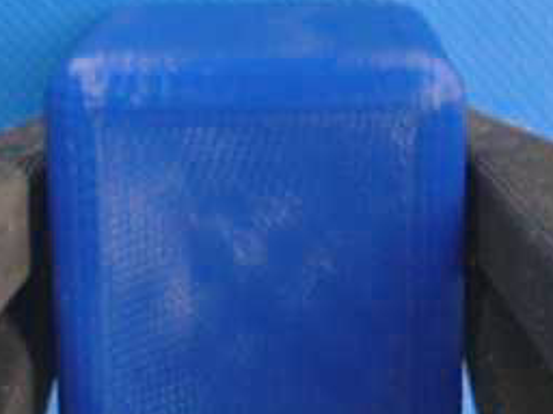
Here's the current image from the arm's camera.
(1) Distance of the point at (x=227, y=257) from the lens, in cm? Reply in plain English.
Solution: The range from the camera to the point at (x=227, y=257) is 12.8 cm.
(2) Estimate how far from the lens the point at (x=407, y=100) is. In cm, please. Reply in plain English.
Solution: Along the camera's viewing axis, the point at (x=407, y=100) is 12.5 cm out.
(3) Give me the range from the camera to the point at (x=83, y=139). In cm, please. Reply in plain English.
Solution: The point at (x=83, y=139) is at a depth of 12.4 cm.
